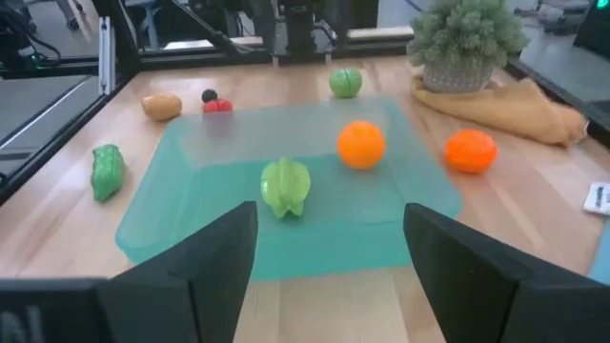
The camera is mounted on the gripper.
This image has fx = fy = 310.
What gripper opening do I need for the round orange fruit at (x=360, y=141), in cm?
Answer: Around 5.2 cm, I'd say.
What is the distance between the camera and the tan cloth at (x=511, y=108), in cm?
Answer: 40.2 cm.
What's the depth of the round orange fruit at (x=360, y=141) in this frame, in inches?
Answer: 13.1 in from the camera.
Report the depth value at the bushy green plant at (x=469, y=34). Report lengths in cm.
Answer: The bushy green plant at (x=469, y=34) sits about 38.1 cm away.
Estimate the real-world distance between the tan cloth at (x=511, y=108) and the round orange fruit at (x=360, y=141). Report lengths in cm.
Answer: About 22.7 cm.
